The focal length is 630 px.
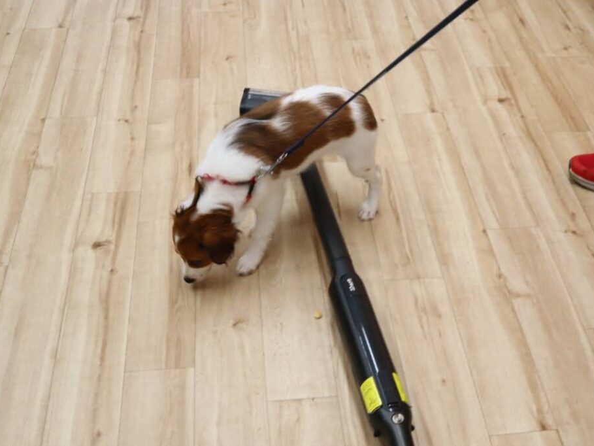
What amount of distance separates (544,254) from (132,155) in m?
1.36

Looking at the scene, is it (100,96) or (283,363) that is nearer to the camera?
(283,363)

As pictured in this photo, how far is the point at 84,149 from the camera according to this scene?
2.16m

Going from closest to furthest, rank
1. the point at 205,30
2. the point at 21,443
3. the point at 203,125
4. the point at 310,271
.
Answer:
the point at 21,443 < the point at 310,271 < the point at 203,125 < the point at 205,30

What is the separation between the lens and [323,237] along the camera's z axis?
71.5 inches

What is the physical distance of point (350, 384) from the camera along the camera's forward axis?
63.6 inches

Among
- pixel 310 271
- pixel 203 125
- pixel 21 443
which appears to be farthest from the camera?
pixel 203 125

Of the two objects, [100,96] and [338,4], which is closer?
[100,96]

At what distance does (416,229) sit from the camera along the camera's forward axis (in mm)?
1968

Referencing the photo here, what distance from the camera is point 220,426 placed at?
5.06 feet

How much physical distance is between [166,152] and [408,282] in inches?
36.6

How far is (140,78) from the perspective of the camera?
2.43 meters

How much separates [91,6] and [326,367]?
2.00 meters

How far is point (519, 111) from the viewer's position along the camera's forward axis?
92.6 inches

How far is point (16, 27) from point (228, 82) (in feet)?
3.22

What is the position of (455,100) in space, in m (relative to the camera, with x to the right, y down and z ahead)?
(0.60, -0.46, 2.38)

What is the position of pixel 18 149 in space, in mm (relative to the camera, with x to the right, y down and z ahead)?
(-954, -252, 2150)

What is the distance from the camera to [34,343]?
167 centimetres

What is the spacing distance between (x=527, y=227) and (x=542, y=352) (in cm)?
44

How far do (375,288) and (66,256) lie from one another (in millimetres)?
910

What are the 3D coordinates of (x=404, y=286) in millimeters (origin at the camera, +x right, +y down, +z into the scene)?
(309, 184, 1824)

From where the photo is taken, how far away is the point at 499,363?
65.7 inches

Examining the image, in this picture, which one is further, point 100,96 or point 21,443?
point 100,96
